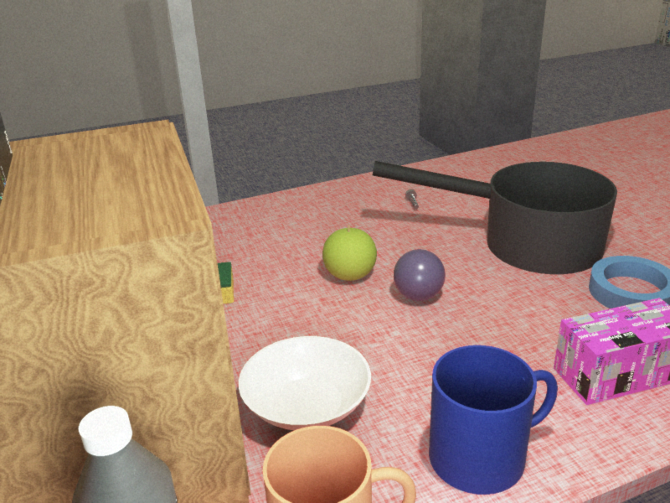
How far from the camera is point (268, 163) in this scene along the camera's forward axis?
9.350 feet

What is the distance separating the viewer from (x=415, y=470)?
641 millimetres

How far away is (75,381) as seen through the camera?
497 millimetres

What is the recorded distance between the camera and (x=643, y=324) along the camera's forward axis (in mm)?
710

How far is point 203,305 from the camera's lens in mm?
501

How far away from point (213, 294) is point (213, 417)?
0.119m

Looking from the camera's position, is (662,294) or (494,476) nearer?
(494,476)

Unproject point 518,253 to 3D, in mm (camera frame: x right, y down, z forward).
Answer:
(252, 3, 929)

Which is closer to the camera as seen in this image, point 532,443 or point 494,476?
point 494,476

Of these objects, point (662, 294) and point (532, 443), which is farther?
point (662, 294)

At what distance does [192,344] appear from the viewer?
0.514 metres

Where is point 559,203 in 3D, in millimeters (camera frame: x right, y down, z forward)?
(345, -74, 1039)

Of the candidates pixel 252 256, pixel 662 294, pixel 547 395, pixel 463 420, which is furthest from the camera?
pixel 252 256

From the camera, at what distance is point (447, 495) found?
615mm

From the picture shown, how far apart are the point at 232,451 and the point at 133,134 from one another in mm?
307

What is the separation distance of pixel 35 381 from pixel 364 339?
0.415 metres

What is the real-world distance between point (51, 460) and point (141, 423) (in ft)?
0.235

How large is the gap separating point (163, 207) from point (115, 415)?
0.156 metres

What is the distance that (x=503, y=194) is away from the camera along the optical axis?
3.357ft

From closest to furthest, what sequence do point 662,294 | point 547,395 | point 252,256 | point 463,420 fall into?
point 463,420 < point 547,395 < point 662,294 < point 252,256

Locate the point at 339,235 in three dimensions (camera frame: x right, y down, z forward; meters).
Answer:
(0.006, -0.022, 0.904)

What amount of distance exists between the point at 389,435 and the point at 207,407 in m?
0.215

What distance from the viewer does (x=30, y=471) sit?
0.522 m
